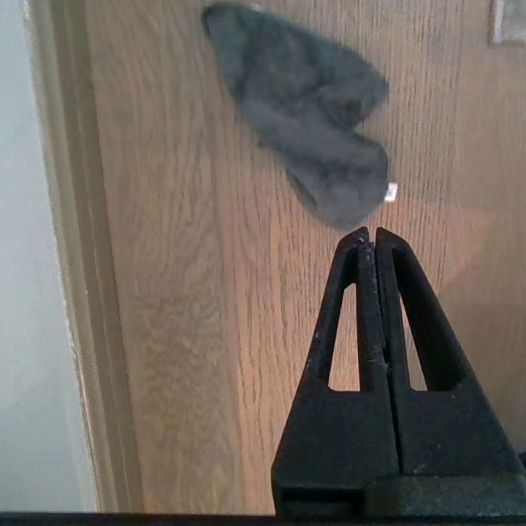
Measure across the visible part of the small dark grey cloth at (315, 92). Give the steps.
Physical span ≈ 12.8 cm
Edge pixels: (257, 133), (364, 60)
Span in pixels = √((364 − 257)² + (133 − 60)²) = 130 px
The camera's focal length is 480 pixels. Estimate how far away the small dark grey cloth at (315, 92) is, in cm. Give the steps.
Depth = focal length × physical span / span in pixels = 480 × 12.8 / 130 = 47.3 cm
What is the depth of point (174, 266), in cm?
52.7
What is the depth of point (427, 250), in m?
0.523
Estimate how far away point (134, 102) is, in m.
0.479
